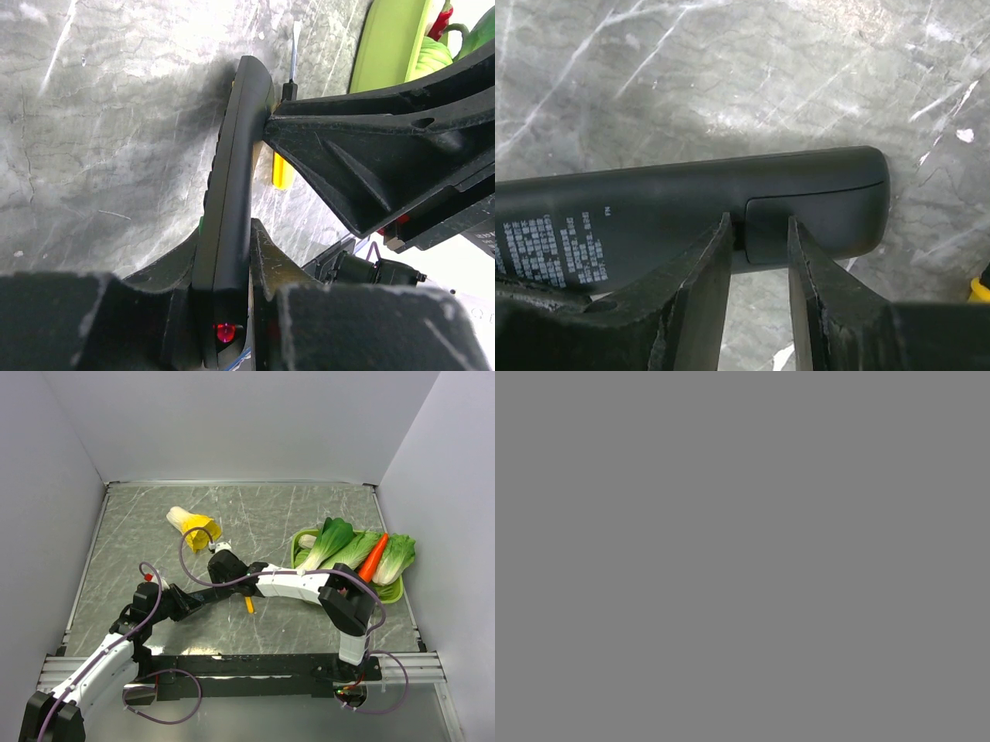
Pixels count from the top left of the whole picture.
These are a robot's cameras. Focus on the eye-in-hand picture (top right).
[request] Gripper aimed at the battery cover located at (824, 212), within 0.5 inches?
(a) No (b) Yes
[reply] a
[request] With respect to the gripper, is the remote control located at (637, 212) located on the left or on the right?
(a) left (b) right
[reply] a
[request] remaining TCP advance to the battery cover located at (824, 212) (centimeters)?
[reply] 0.9 centimeters
